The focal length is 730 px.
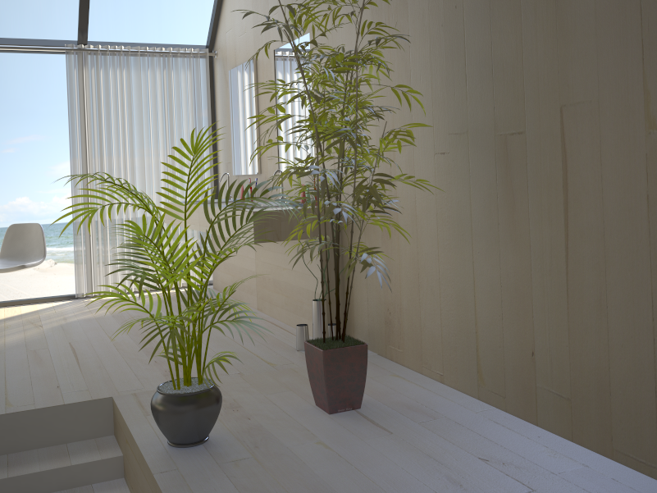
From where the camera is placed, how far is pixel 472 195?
299 cm

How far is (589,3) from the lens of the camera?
2302mm

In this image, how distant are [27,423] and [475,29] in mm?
2520

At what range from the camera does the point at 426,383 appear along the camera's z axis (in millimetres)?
3351

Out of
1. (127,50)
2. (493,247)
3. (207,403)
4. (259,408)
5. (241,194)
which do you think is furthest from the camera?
(127,50)

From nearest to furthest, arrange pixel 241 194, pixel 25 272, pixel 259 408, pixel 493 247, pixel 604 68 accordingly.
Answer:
pixel 604 68
pixel 493 247
pixel 259 408
pixel 241 194
pixel 25 272

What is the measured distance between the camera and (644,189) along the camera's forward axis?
2.19m

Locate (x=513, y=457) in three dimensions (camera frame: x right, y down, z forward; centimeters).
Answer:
(61, 70, 248)

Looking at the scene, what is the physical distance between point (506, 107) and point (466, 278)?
759 mm

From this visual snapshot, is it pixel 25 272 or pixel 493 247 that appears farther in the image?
pixel 25 272

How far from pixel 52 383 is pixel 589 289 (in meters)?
2.56

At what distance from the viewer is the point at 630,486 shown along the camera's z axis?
223 cm

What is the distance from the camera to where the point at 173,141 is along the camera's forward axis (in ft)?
20.4

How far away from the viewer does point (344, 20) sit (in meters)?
3.95

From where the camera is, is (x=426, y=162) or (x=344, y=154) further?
(x=426, y=162)

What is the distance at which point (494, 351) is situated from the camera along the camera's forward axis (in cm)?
296

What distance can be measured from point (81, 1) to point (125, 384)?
348 cm

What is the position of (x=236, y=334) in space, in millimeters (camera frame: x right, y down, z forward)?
(-564, 534, 4539)

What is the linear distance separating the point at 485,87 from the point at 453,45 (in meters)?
0.30

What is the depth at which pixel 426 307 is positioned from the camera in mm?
3409

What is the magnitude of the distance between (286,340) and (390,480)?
80.0 inches

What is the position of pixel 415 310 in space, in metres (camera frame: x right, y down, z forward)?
(0.42, 0.30, 3.51)

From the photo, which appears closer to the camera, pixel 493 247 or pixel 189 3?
pixel 493 247
